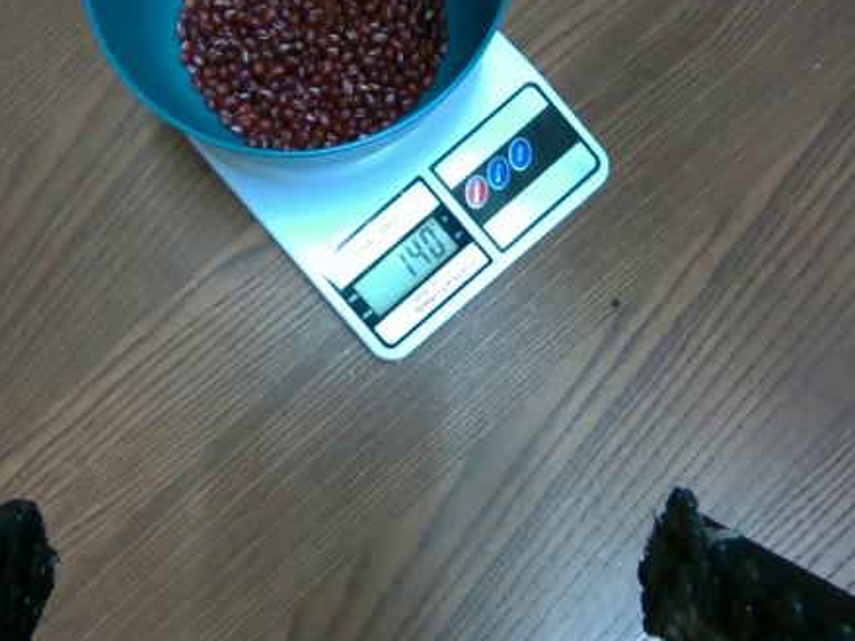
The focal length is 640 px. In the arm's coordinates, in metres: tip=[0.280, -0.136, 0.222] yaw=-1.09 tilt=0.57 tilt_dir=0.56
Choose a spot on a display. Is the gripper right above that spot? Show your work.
Display: pixel (423, 252)
Where the gripper would land: (379, 428)
Gap right in the image ≈ 0.022 m
Gap up in the image ≈ 0.088 m
Image right, in the arm's axes = (cos(yaw), sin(yaw)) = (cos(-1.09), sin(-1.09)) = (0.462, -0.887)
Image up, in the arm's axes = (-sin(yaw), cos(yaw)) = (0.887, 0.462)
Move = gap right × image right + gap up × image up = 0.022 × (0.462, -0.887) + 0.088 × (0.887, 0.462) = (0.088, 0.021) m
Goal = tip + move = (0.280, -0.136) + (0.088, 0.021) = (0.368, -0.115) m
Length of the move = √(0.088² + 0.021²) = 0.090 m
Lined up (within 0.02 m)? 0.090 ≥ 0.02, so no
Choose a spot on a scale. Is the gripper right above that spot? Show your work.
Scale: pixel (402, 217)
Where the gripper would land: (379, 428)
Gap right in the image ≈ 0.011 m
Gap up in the image ≈ 0.104 m
Image right, in the arm's axes = (cos(yaw), sin(yaw)) = (cos(-1.09), sin(-1.09)) = (0.462, -0.887)
Image up, in the arm's axes = (-sin(yaw), cos(yaw)) = (0.887, 0.462)
Move = gap right × image right + gap up × image up = 0.011 × (0.462, -0.887) + 0.104 × (0.887, 0.462) = (0.097, 0.038) m
Goal = tip + move = (0.280, -0.136) + (0.097, 0.038) = (0.377, -0.098) m
Length of the move = √(0.097² + 0.038²) = 0.104 m
Lined up (within 0.02 m)? 0.104 ≥ 0.02, so no
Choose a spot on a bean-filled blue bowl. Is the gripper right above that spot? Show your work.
Bean-filled blue bowl: pixel (133, 0)
Where the gripper would land: (379, 428)
Gap right in the image ≈ -0.104 m
Gap up in the image ≈ 0.184 m
Image right, in the arm's axes = (cos(yaw), sin(yaw)) = (cos(-1.09), sin(-1.09)) = (0.462, -0.887)
Image up, in the arm's axes = (-sin(yaw), cos(yaw)) = (0.887, 0.462)
Move = gap right × image right + gap up × image up = -0.104 × (0.462, -0.887) + 0.184 × (0.887, 0.462) = (0.115, 0.177) m
Goal = tip + move = (0.280, -0.136) + (0.115, 0.177) = (0.395, 0.041) m
Length of the move = √(0.115² + 0.177²) = 0.211 m
Lined up (within 0.02 m)? 0.211 ≥ 0.02, so no
